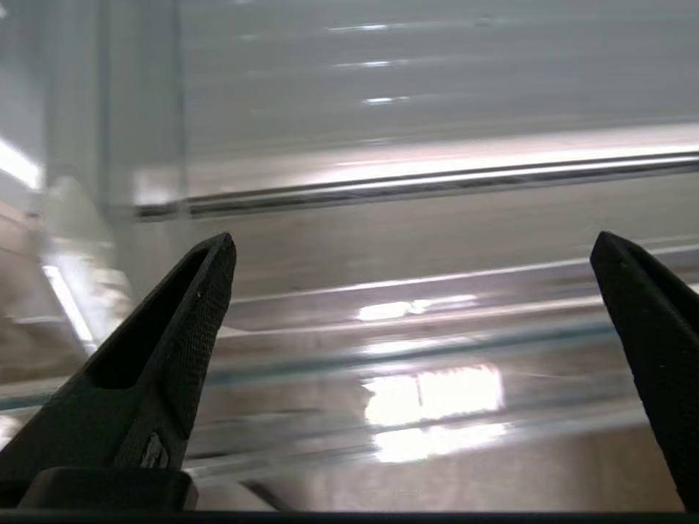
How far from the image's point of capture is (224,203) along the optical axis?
0.322 metres

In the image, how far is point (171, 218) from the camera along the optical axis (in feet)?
1.057

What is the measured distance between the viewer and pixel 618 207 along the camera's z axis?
31.1 centimetres

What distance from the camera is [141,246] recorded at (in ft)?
1.035

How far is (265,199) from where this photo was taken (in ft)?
1.061
